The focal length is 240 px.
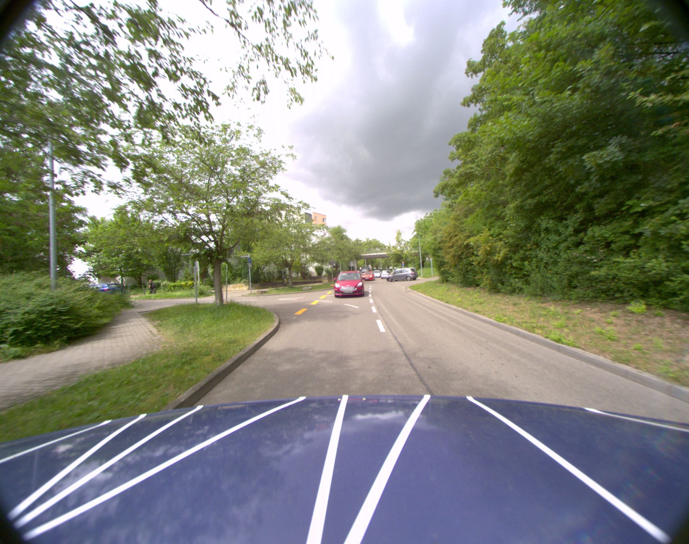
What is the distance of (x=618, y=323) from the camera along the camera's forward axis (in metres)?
4.88

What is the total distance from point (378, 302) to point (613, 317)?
846 cm

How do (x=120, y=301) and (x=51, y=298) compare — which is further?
(x=120, y=301)

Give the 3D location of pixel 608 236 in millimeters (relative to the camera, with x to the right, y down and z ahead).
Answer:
(5868, -853, 5402)

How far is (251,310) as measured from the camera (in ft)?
30.4

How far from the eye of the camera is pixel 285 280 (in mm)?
30103

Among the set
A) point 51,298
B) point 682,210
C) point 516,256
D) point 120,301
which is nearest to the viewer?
point 682,210

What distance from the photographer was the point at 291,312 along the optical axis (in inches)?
422

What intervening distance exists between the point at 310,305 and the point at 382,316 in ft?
17.1

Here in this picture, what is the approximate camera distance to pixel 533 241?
7.55 metres

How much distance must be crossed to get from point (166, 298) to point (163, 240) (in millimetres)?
15760

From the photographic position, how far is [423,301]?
12.0 metres

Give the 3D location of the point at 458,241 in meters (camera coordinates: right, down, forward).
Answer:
(5.36, -1.59, 11.46)

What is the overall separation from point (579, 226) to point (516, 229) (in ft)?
6.46

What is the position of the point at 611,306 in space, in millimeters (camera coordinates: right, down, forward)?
(6134, 745, 5581)

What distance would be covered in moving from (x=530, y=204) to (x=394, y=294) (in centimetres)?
995

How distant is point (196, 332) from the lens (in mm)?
6636

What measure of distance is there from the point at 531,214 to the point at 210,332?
10243mm

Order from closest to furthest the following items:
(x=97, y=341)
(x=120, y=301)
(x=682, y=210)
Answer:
(x=682, y=210) → (x=97, y=341) → (x=120, y=301)

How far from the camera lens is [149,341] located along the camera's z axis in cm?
639

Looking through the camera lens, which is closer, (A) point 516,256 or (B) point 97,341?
(B) point 97,341

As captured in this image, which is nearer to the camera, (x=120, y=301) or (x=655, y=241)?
(x=655, y=241)

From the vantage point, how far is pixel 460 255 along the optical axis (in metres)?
11.5
